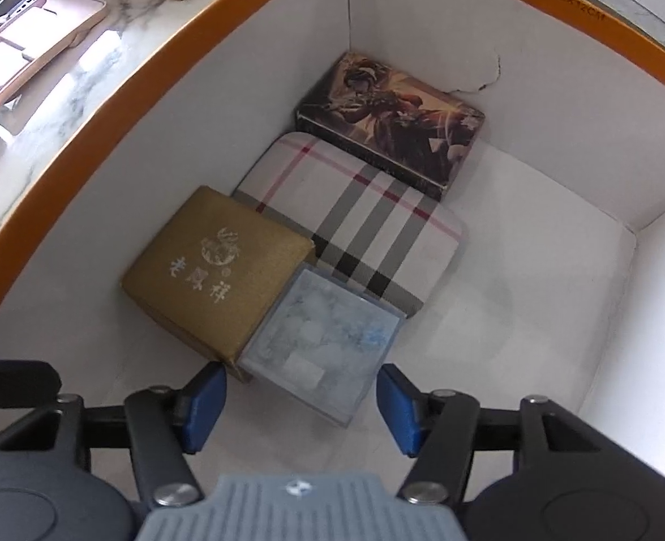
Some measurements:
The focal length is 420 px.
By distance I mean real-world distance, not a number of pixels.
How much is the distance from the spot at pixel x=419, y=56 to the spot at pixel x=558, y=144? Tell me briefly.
Best guess: 3.1 inches.

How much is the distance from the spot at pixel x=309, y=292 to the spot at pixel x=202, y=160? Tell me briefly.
Best guess: 2.5 inches.

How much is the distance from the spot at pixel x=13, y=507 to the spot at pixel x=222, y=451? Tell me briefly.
Best guess: 5.0 inches.

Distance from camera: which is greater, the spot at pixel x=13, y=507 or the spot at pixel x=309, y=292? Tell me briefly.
The spot at pixel x=309, y=292 lies farther out.

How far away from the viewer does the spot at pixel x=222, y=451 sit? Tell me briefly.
Approximately 6.4 inches.

